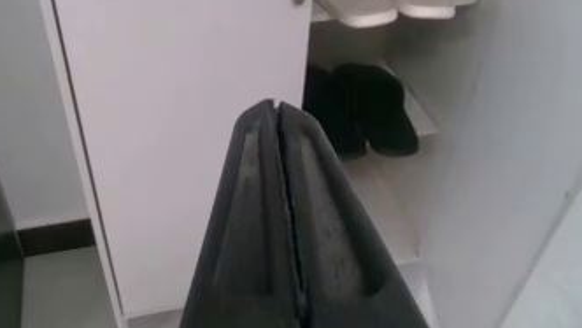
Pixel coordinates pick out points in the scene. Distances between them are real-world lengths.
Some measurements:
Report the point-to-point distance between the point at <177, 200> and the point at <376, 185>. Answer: 0.446 m
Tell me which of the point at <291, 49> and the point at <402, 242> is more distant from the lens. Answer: The point at <402, 242>
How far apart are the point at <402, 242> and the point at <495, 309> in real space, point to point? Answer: 0.182 m
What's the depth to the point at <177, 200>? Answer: 0.688 m
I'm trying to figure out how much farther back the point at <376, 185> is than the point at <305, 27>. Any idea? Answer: 0.456 m
